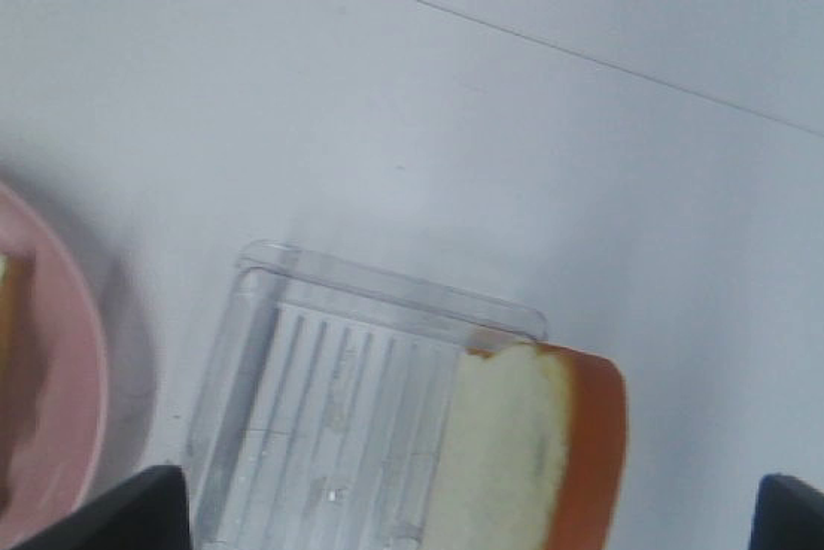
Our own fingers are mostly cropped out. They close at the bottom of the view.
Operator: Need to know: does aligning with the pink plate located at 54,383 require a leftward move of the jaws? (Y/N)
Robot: Y
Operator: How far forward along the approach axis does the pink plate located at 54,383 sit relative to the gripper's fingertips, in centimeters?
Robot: Roughly 18.7 cm.
